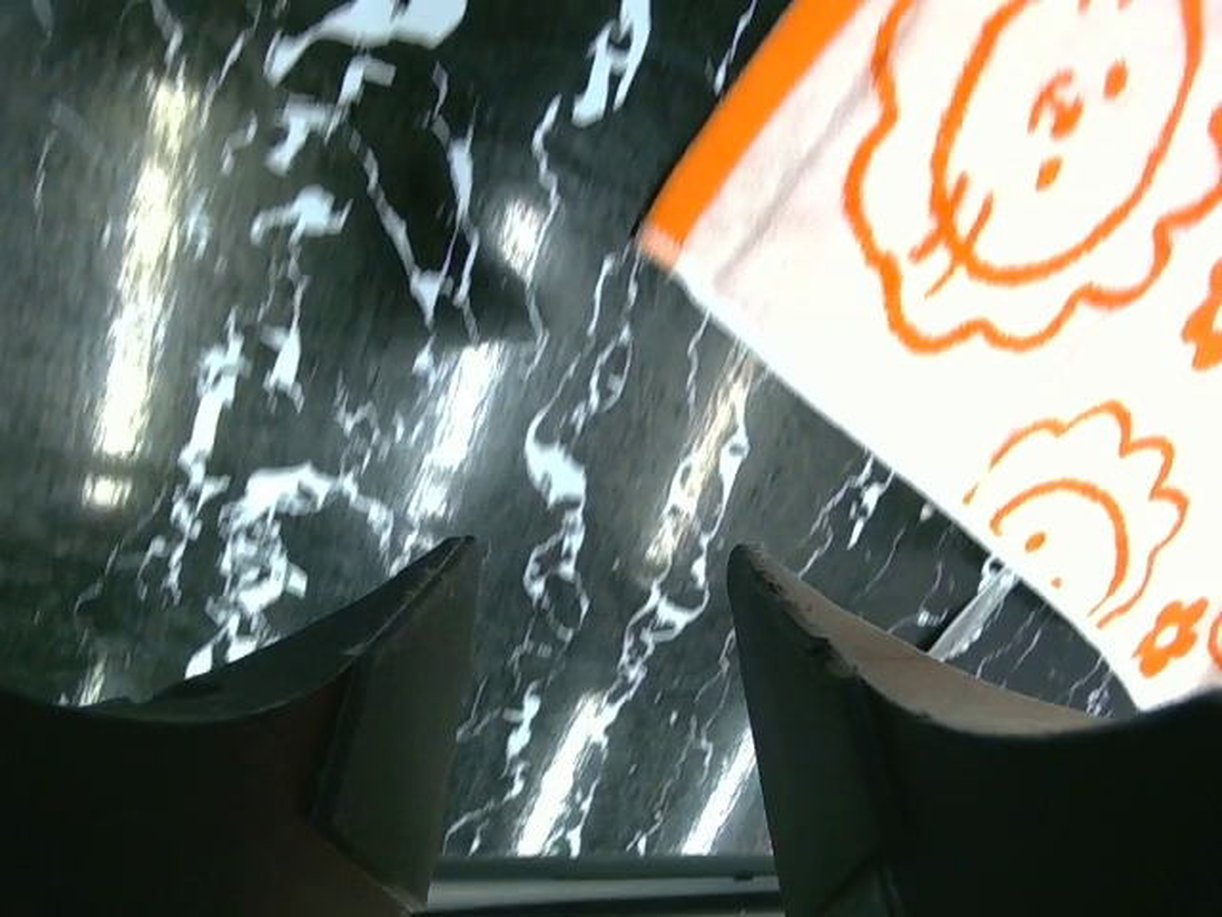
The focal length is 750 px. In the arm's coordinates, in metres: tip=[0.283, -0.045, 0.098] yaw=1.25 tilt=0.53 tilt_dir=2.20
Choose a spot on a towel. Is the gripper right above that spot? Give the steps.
Towel: at (991, 251)
Going straight down, the gripper lands at: (511, 409)
Gap right in the image ≈ 0.164 m
Gap up in the image ≈ 0.042 m
Image right, in the arm's axes = (cos(yaw), sin(yaw)) = (cos(1.25), sin(1.25)) = (0.315, 0.949)
Image up, in the arm's axes = (-sin(yaw), cos(yaw)) = (-0.949, 0.315)
Move = gap right × image right + gap up × image up = 0.164 × (0.315, 0.949) + 0.042 × (-0.949, 0.315) = (0.012, 0.169) m
Goal = tip + move = (0.283, -0.045) + (0.012, 0.169) = (0.295, 0.124) m
Distance to move = √(0.012² + 0.169²) = 0.169 m
Lined up (within 0.02 m)? 0.169 ≥ 0.02, so no
